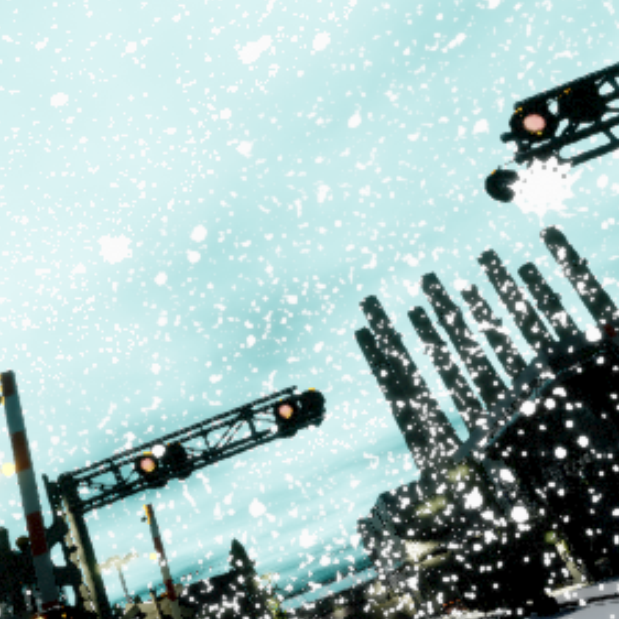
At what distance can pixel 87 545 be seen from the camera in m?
18.3

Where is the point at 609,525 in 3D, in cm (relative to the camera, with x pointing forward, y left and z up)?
(3950, -1501, -1158)

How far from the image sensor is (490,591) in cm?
3628

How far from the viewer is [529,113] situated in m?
12.3

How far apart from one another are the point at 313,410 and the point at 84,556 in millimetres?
7516

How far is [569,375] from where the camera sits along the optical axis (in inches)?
1390

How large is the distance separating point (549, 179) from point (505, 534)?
50.1 meters

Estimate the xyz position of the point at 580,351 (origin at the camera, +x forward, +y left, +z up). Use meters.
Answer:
(36.60, -12.34, -2.33)

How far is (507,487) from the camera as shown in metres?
50.2

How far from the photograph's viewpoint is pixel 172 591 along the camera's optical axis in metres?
19.3

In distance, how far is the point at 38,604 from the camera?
47.3 m

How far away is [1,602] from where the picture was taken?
41.4 meters

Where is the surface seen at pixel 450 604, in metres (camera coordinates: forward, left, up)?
(77.58, -14.37, -32.27)

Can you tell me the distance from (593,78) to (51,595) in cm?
1183

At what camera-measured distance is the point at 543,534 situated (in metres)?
32.8
